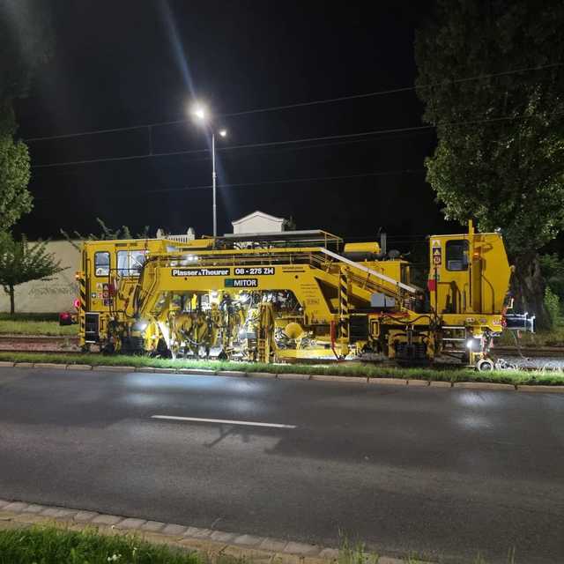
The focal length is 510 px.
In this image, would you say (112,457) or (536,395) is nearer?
(112,457)

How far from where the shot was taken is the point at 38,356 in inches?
512

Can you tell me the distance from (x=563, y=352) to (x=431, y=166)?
809cm

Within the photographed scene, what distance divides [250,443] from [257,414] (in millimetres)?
1438

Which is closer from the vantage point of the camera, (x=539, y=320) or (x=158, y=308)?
(x=158, y=308)

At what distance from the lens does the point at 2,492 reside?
5.01 meters

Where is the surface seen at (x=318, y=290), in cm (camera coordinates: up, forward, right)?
(-20, 1226, 87)

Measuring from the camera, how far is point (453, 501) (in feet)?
15.3

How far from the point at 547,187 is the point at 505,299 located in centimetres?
806

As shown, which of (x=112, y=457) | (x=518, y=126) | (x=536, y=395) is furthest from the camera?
(x=518, y=126)

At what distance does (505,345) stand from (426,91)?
9.38m

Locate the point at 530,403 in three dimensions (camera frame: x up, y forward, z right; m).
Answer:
(-1.98, 8.41, 4.08)

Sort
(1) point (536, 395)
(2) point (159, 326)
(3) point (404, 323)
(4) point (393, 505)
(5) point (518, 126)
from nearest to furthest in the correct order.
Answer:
(4) point (393, 505) < (1) point (536, 395) < (3) point (404, 323) < (2) point (159, 326) < (5) point (518, 126)

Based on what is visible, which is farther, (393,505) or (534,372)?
(534,372)

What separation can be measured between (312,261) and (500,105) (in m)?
9.78

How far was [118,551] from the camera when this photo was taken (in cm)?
355

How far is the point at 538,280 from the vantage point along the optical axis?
20.1 m

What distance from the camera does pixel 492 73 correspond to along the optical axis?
16.9 m

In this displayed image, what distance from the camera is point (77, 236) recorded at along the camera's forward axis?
32438mm

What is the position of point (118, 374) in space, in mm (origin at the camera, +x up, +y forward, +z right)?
(-2060, 11383, -3623)

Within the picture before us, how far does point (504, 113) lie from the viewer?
17172 millimetres

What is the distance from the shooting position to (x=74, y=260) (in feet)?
104

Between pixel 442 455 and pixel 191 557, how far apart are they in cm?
348
